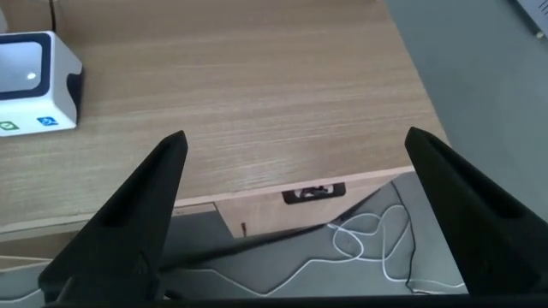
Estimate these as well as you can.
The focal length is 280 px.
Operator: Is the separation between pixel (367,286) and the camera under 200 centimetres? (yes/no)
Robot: yes
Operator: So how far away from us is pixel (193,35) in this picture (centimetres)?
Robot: about 46.4 centimetres
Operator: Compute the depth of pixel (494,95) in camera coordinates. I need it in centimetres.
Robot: about 144.5 centimetres
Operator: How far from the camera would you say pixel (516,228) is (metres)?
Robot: about 0.073 metres
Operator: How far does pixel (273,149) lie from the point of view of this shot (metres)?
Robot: about 0.389 metres
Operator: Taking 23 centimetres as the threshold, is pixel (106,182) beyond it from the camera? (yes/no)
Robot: yes
